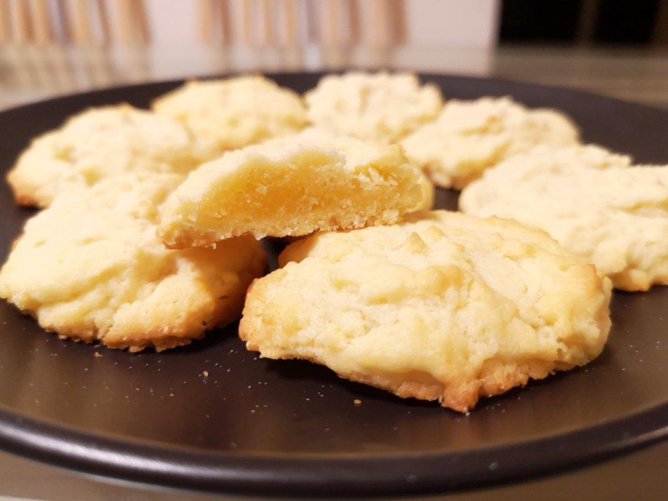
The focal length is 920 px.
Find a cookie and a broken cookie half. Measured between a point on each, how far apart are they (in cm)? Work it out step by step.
Cookie: pixel (432, 307), depth ≈ 16.8 cm
Broken cookie half: pixel (292, 190), depth ≈ 18.2 cm
Offset across the image ≈ 3.4 cm
Depth offset = 18.2 - 16.8 = 1.4 cm
Total distance = sqrt(offset across the image^2 + depth offset^2) = sqrt(3.4^2 + 1.4^2) = 3.7 cm
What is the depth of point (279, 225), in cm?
18.4
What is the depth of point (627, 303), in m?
0.198
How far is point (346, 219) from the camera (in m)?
0.190
